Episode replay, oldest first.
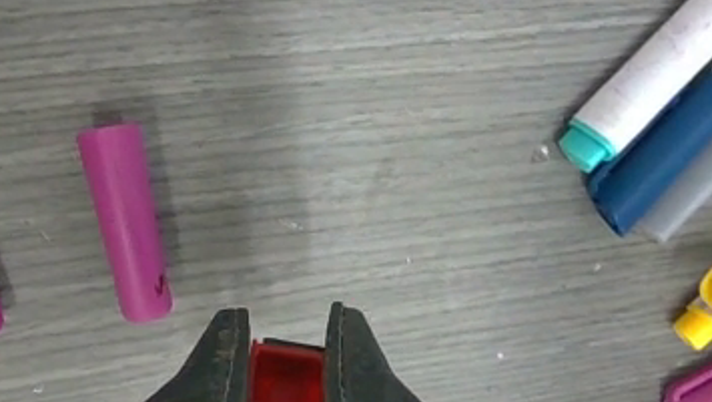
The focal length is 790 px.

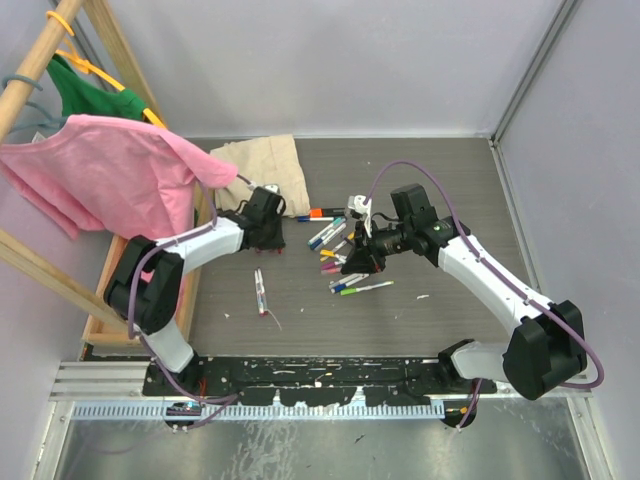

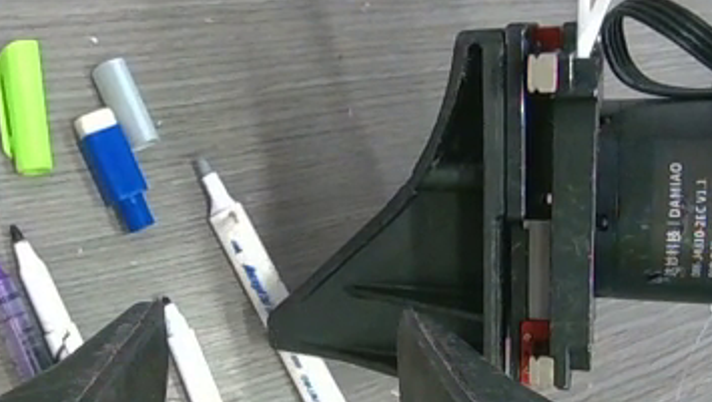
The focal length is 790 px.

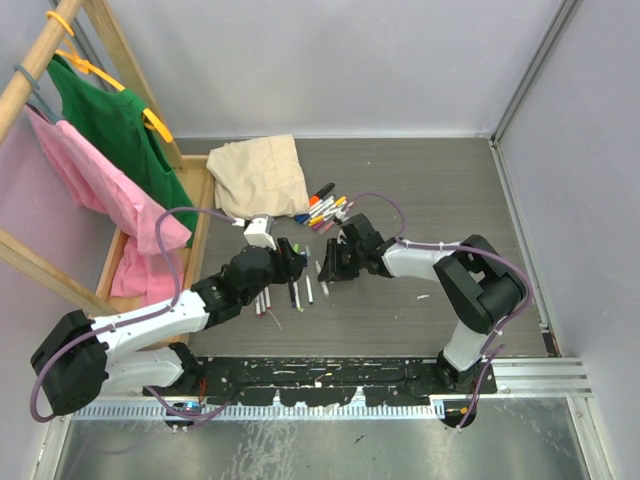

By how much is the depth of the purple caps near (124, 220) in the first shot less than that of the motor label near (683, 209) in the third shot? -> 3.9 centimetres
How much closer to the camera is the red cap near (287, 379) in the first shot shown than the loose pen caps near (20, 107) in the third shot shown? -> 10.3 centimetres
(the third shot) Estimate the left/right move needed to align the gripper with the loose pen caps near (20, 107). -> left 8.2 centimetres
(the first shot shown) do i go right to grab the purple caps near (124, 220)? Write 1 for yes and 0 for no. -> 0
